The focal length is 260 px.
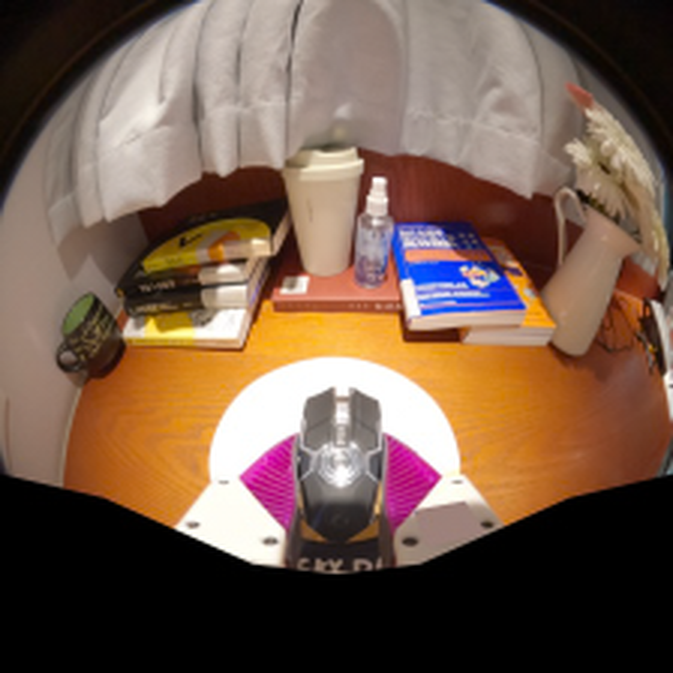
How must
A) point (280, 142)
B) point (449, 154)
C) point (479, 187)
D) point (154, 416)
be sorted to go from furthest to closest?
point (479, 187)
point (449, 154)
point (154, 416)
point (280, 142)

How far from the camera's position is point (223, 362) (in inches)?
11.41

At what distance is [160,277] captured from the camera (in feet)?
0.95

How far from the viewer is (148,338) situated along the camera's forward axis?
0.956 ft

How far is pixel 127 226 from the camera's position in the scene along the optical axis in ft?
1.13

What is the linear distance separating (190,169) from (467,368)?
1.155 ft

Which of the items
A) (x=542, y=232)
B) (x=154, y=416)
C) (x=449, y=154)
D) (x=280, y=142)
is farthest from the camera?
(x=542, y=232)

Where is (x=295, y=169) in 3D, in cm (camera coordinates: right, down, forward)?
(-4.2, -16.8, 22.6)

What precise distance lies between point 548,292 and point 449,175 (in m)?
0.24

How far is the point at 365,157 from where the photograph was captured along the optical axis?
1.049 feet

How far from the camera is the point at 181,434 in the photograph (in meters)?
0.23

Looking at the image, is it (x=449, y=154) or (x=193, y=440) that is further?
(x=449, y=154)

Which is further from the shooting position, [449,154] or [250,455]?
[449,154]

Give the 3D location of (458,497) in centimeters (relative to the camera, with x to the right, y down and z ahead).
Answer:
(4.7, 6.3, 7.9)

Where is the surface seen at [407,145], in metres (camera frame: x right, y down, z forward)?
(0.095, -0.258, 0.278)

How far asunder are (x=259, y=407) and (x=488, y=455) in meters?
0.24

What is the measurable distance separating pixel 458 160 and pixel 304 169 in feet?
0.64

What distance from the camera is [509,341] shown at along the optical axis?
28.9cm

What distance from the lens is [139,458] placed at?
204 mm

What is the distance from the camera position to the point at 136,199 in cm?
14.2

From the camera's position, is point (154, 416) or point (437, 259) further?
point (437, 259)

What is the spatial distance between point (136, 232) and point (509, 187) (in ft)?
2.00

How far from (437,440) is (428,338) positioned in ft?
0.42
